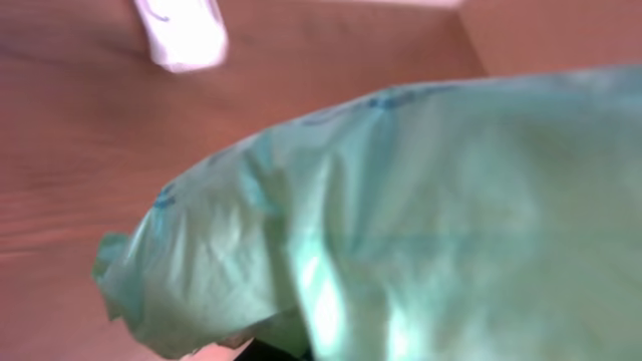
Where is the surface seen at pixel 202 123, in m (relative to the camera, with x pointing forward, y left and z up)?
(0.468, 0.175, 0.082)

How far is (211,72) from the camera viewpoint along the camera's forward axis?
497mm

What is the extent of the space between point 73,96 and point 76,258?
19.7cm

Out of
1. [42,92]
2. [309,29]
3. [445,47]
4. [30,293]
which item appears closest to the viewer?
[30,293]

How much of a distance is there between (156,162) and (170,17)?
0.19 metres

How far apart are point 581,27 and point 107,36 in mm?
901

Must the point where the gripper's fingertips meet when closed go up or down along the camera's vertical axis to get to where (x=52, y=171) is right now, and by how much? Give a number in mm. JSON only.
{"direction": "up", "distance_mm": 44}

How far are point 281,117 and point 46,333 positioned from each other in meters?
0.39

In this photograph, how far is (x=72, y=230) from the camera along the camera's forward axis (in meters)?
0.36

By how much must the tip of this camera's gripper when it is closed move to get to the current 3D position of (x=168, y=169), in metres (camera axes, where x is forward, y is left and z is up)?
(0.332, 0.204, 0.048)

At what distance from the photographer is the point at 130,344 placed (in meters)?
0.35

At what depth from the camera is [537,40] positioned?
771 millimetres

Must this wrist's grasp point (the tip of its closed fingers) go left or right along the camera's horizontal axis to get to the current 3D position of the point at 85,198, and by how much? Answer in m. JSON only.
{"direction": "left", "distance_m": 0.275}

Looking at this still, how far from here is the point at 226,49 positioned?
0.52 metres

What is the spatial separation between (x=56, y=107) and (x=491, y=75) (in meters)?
0.94

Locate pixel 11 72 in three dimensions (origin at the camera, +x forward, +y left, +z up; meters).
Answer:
(0.374, 0.362, 0.125)

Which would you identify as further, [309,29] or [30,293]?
[309,29]

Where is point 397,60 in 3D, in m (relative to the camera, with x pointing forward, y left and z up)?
(0.730, -0.167, 0.270)

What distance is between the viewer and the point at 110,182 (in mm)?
391

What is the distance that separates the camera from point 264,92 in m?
0.53

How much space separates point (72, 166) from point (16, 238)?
3.55 inches

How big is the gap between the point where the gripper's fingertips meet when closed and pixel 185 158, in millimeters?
399

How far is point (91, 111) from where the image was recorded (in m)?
0.40

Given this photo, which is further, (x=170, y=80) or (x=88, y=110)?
(x=170, y=80)

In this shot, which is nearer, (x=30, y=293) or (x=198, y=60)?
(x=30, y=293)

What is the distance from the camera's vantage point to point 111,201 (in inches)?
15.20

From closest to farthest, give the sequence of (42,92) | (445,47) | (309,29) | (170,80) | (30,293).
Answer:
(30,293)
(42,92)
(170,80)
(309,29)
(445,47)
